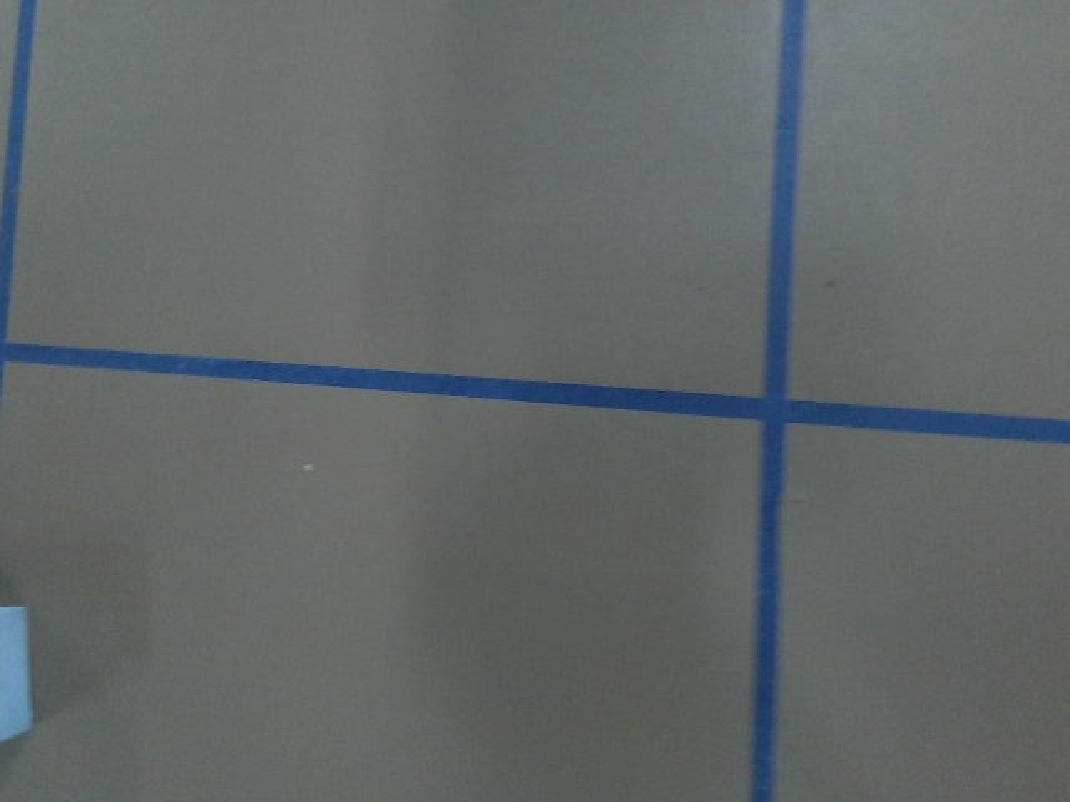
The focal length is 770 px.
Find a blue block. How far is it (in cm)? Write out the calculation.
Pixel: (17, 714)
Endpoints: (16, 607), (16, 736)
Size in the image = 736 - 607 = 129 px
Physical size ~ 5.8 cm
Distance = focal length * physical size / size in the image = 770 * 5.8 / 129 = 34.6 cm
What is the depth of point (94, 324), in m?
0.358
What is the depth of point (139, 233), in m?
0.357
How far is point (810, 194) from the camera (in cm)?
31.6
